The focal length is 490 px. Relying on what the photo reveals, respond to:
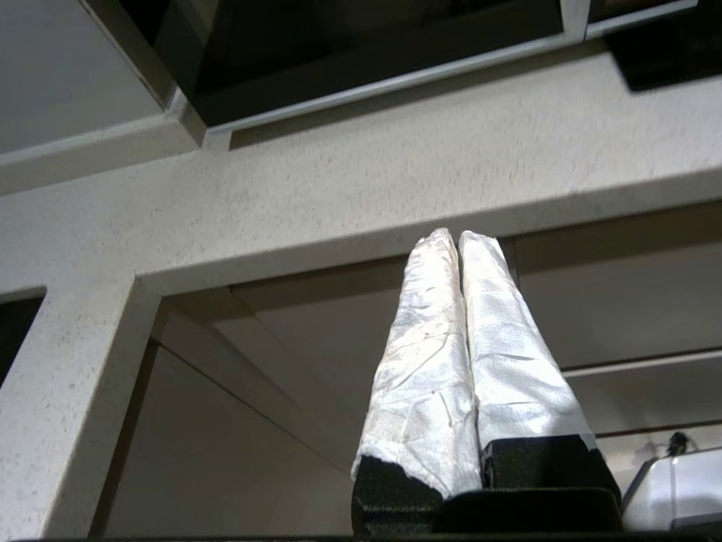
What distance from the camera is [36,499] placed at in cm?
36.3

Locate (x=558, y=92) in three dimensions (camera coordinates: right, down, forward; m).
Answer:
(0.181, -0.163, 0.432)

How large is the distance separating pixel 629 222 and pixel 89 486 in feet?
1.59

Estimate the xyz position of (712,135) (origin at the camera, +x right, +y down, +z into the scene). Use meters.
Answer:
(0.275, -0.106, 0.356)

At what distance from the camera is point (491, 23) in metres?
0.43

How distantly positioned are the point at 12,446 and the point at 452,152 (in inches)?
16.68

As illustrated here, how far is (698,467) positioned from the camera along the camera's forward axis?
728 mm

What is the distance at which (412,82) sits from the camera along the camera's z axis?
0.48 metres

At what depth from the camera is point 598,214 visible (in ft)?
1.26

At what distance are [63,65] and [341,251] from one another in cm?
36.0

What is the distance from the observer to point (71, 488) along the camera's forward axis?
0.37 meters

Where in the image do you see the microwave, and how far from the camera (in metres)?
[377, 53], 0.455 metres

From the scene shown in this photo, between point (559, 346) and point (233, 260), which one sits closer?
point (233, 260)

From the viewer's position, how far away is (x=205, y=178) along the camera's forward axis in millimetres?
518

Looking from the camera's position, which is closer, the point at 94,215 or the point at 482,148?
the point at 482,148

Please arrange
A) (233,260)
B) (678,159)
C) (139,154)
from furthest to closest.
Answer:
1. (139,154)
2. (233,260)
3. (678,159)

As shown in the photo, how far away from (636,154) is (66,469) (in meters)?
0.49

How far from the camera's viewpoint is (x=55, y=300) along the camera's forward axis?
0.48 m
